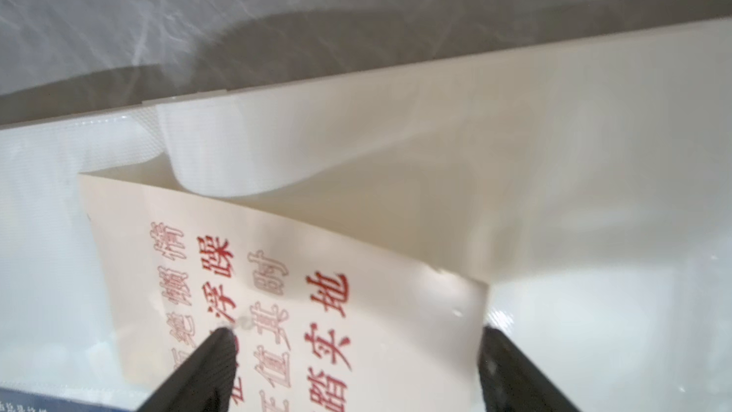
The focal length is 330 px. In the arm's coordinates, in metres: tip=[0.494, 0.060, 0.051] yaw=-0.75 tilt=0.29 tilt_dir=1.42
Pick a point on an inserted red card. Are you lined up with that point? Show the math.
Inserted red card: pixel (355, 326)
Going straight down, the gripper lands at: (358, 337)
Gap right in the image ≈ -0.001 m
Gap up in the image ≈ 0.004 m
Image right, in the arm's axes = (cos(yaw), sin(yaw)) = (cos(-0.75), sin(-0.75)) = (0.732, -0.682)
Image up, in the arm's axes = (-sin(yaw), cos(yaw)) = (0.682, 0.732)
Move = gap right × image right + gap up × image up = -0.001 × (0.732, -0.682) + 0.004 × (0.682, 0.732) = (0.002, 0.004) m
Goal = tip + move = (0.494, 0.060) + (0.002, 0.004) = (0.496, 0.064) m
Length of the move = √(0.002² + 0.004²) = 0.004 m
Lined up (within 0.02 m)? 0.004 < 0.02, so yes
